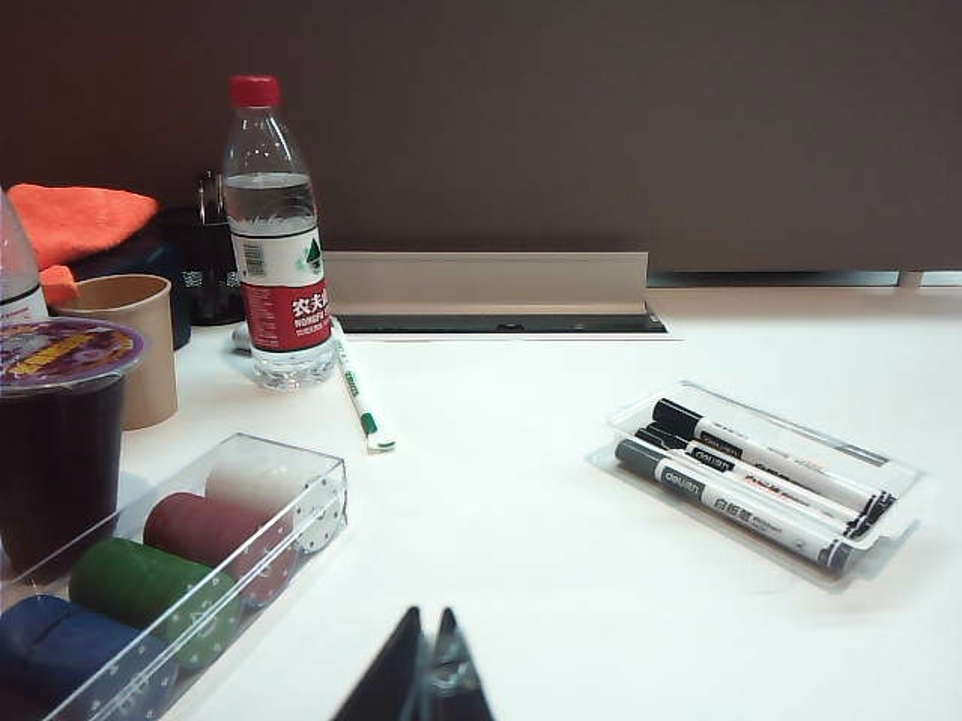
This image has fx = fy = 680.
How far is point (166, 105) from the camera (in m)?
0.66
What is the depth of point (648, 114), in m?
0.68
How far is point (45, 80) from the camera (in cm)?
64.7
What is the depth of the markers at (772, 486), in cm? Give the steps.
True size ~ 13.4 cm
Edge pixels: (648, 426), (863, 530)
Size in the image = sqrt((863 - 648)**2 + (530 - 426)**2) = 239 px
Depth = focal length * true size / size in the image = 680 * 13.4 / 239 = 38.1 cm
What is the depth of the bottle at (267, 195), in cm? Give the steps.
True size ~ 22.4 cm
Edge pixels: (246, 75), (302, 385)
Size in the image = sqrt((302 - 246)**2 + (385 - 75)**2) = 315 px
Depth = focal length * true size / size in the image = 680 * 22.4 / 315 = 48.4 cm
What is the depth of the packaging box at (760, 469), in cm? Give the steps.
True size ~ 16.5 cm
Edge pixels: (631, 408), (902, 536)
Size in the image = sqrt((902 - 631)**2 + (536 - 408)**2) = 300 px
Depth = focal length * true size / size in the image = 680 * 16.5 / 300 = 37.4 cm
